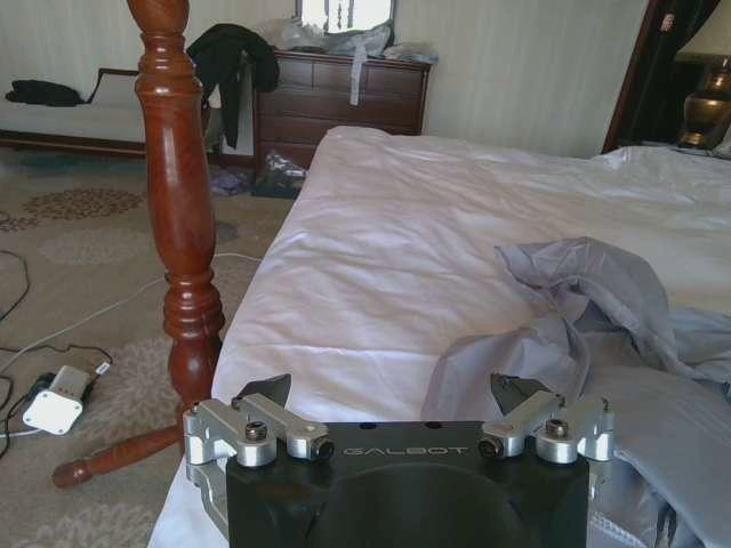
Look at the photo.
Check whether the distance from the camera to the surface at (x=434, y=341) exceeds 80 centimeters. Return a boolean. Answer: false
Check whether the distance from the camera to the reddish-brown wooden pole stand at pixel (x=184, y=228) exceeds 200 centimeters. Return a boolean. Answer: false
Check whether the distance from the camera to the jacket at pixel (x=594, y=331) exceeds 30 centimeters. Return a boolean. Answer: true
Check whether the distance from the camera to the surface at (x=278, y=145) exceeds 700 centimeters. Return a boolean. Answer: false
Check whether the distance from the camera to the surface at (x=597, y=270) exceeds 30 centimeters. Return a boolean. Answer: true
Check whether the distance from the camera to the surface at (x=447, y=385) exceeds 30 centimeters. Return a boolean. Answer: true
